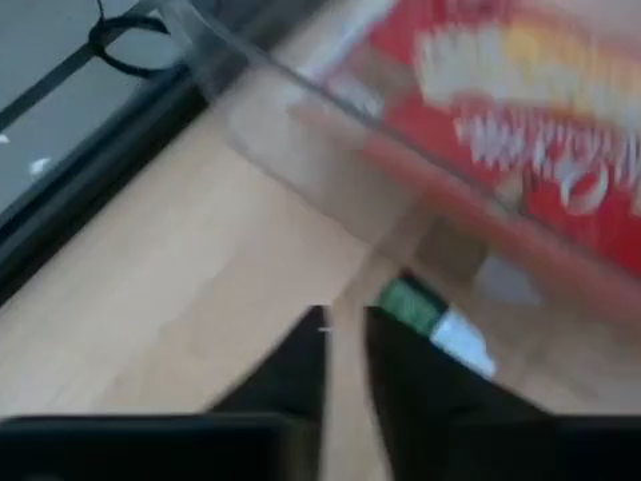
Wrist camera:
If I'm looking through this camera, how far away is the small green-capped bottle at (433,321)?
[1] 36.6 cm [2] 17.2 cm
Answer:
[2] 17.2 cm
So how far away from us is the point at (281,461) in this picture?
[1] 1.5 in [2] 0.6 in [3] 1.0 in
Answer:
[1] 1.5 in
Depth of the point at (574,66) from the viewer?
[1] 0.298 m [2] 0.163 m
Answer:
[2] 0.163 m
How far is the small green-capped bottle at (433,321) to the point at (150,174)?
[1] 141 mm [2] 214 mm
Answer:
[1] 141 mm
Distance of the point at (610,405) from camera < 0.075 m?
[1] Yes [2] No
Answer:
[2] No
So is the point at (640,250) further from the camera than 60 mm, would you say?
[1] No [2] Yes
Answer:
[2] Yes
